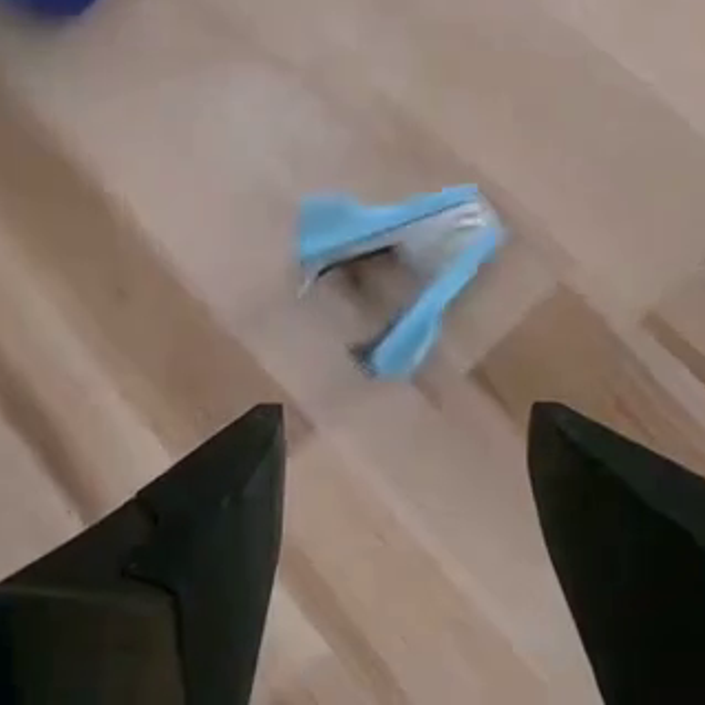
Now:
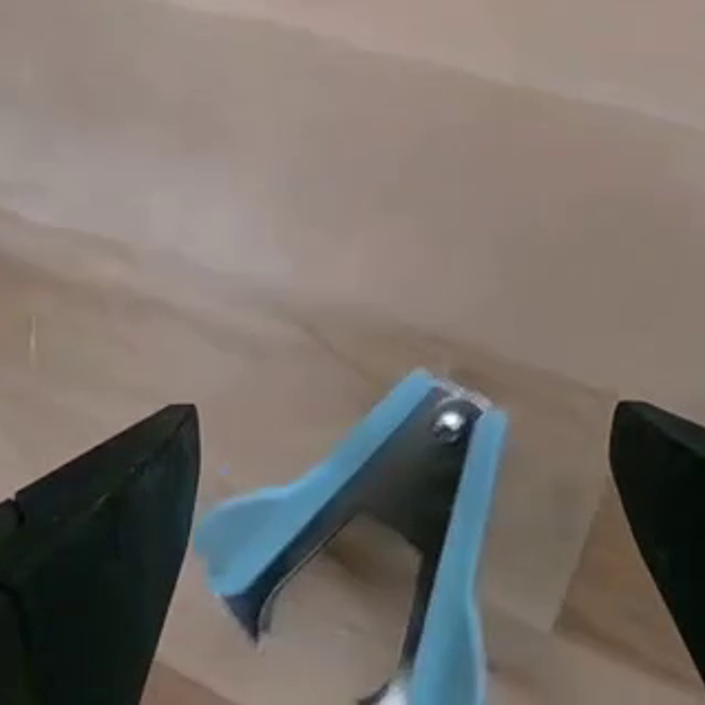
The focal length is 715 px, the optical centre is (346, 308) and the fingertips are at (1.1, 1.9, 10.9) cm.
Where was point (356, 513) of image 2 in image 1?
[396, 245]
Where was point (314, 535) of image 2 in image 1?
[369, 243]
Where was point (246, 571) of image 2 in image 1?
[321, 243]
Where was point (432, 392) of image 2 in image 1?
[468, 200]
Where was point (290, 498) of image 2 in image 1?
[357, 214]
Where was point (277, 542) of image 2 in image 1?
[345, 237]
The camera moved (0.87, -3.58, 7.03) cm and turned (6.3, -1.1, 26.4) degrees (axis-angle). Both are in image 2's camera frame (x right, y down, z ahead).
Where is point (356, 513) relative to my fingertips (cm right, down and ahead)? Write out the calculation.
In image 1: (396, 245)
Lens distortion: small
Corrected for the turn = (396, 245) rotated by (-6.3, 1.1, -26.4) degrees = (394, 302)
Shift in y = 302 − 513 = -211 px
Pixels from centre = 302 − 308 = -6 px
Depth = (focal length × move down − pixels from centre × move ahead) / shift = (715 × (-3.58) − (-6) × 7.03) / (-211) = (-2559.7 − (-42.18)) / (-211) = -2517.52 / (-211) = 11.9 cm
Right of the camera = (x − centre x) × depth / focal length = (356 − 346) × 11.9 / 715 = 0.2 cm
Down from the camera = (y − centre y) × depth / focal length = (513 − 308) × 11.9 / 715 = 3.4 cm
From the fingertips = (right, down, depth) − fingertips = (0.2, 3.4, 11.9) − (1.1, 1.9, 10.9) = (-0.9, 1.5, 1.0) cm
Would closing now pinch that exact spot? no
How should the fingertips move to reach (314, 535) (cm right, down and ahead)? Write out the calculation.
In image 1: (369, 243)
Lens distortion: small
Corrected for the turn = (369, 243) rotated by (-6.3, 1.1, -26.4) degrees = (369, 313)
Shift in y = 313 − 535 = -222 px
Pixels from centre = 313 − 308 = 5 px
Depth = (focal length × move down − pixels from centre × move ahead) / shift = (715 × (-3.58) − 5 × 7.03) / (-222) = (-2559.7 − 35.15) / (-222) = -2594.85 / (-222) = 11.7 cm
Right of the camera = (x − centre x) × depth / focal length = (314 − 346) × 11.7 / 715 = -0.5 cm
Down from the camera = (y − centre y) × depth / focal length = (535 − 308) × 11.7 / 715 = 3.7 cm
From the fingertips = (right, down, depth) − fingertips = (-0.5, 3.7, 11.7) − (1.1, 1.9, 10.9) = (-1.6, 1.8, 0.8) cm
Would closing now pinch that exact spot? no
